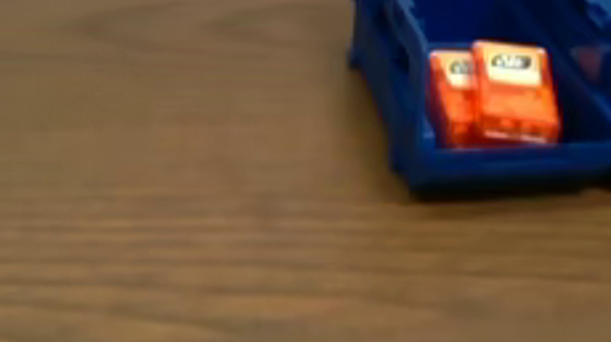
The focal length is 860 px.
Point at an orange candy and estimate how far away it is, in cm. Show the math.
Pixel: (516, 80)
Edge pixels: (479, 92), (553, 92)
Size in the image = 553 - 479 = 74 px
Actual size ≈ 3.5 cm
Depth = focal length × actual size / size in the image = 860 × 3.5 / 74 = 40.7 cm
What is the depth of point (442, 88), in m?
0.40
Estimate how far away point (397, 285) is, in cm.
35.0
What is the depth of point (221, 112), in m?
0.45
